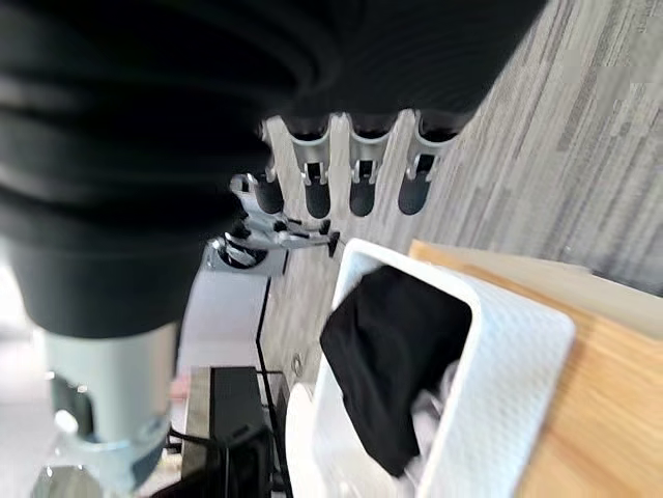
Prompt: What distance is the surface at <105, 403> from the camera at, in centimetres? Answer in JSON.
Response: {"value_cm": 7.8}

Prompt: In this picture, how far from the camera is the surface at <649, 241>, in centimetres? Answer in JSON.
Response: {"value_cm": 53.0}

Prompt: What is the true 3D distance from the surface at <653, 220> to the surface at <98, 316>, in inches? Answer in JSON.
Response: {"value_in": 29.8}

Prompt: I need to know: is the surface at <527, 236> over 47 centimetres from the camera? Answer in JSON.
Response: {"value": true}

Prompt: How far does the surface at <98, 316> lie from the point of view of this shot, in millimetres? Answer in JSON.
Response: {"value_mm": 65}

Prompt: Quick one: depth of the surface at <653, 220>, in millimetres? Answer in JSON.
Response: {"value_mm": 527}

